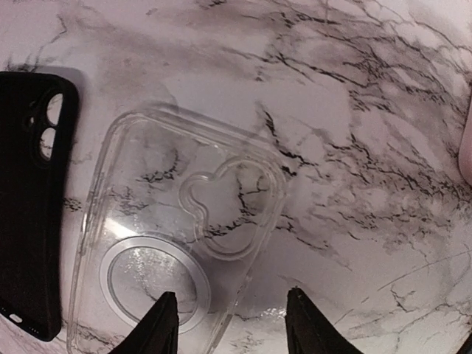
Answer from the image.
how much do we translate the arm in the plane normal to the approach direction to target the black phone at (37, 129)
10.0 centimetres to the left, then 6.3 centimetres up
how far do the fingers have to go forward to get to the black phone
4.2 centimetres
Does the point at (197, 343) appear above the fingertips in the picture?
no
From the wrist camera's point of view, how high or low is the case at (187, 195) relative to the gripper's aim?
3.3 centimetres up
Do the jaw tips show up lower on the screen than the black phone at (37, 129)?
yes
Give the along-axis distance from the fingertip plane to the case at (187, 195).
3.0 centimetres
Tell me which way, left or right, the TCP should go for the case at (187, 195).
left
